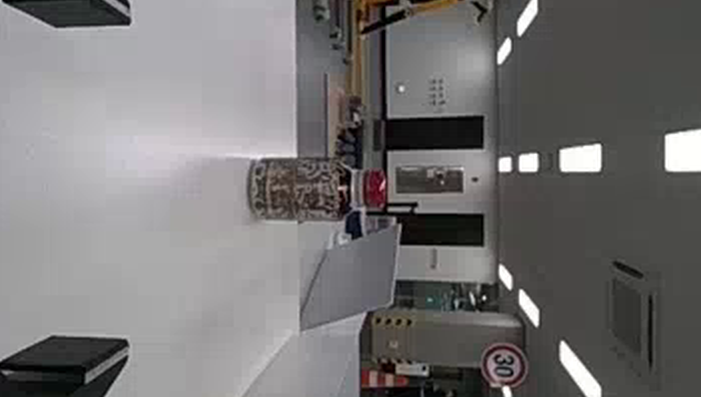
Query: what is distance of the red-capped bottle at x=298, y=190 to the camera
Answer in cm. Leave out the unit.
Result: 44.4
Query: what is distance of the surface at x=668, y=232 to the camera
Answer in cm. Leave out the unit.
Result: 322.9
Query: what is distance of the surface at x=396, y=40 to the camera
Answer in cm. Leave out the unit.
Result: 1057.7
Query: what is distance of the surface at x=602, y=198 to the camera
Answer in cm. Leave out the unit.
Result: 440.8
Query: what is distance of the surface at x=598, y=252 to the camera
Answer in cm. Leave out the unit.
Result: 452.4
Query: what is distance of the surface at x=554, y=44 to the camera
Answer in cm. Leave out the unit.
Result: 600.4
